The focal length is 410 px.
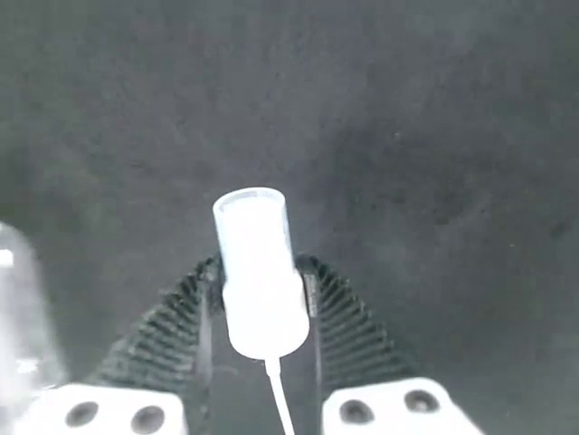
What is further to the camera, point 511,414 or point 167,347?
point 511,414

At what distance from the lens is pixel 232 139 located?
158 millimetres

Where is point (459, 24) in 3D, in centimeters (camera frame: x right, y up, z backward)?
(6.3, 6.8, -14.9)

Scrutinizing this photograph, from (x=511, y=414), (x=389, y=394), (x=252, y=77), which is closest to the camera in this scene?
(x=389, y=394)

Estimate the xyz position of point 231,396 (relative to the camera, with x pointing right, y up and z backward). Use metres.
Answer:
(-0.026, -0.089, -0.200)

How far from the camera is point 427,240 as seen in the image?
177 millimetres

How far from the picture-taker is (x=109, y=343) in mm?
188

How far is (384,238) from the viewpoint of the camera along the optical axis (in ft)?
0.578

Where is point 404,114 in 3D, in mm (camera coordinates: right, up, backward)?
(47, 38, -159)

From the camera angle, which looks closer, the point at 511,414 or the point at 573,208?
the point at 573,208

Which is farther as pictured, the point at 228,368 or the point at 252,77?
the point at 228,368

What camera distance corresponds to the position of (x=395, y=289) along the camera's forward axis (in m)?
0.185

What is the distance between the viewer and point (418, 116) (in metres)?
0.159

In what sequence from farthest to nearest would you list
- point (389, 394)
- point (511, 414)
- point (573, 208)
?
point (511, 414) > point (573, 208) > point (389, 394)

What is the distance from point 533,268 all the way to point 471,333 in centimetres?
4.0

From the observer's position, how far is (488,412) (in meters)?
0.211

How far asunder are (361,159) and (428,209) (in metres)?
0.037

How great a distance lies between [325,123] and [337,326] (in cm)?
8.4

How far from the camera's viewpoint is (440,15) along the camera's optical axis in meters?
0.147

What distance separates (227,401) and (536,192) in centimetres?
16.9

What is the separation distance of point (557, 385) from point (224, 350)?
6.67 inches

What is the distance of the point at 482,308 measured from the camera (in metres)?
0.190

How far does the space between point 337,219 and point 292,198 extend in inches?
0.85
